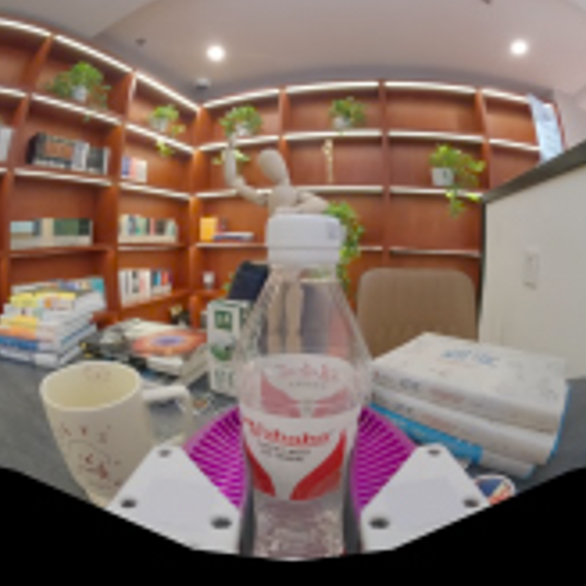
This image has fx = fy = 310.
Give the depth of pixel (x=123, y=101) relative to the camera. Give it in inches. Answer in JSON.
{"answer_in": 62.3}
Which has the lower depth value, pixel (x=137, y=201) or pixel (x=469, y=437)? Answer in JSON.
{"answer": "pixel (x=469, y=437)"}
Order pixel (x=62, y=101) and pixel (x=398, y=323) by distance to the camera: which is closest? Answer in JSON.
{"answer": "pixel (x=398, y=323)"}
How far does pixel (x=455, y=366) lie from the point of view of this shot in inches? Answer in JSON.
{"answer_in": 12.6}
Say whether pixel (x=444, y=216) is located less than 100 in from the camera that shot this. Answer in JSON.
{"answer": true}
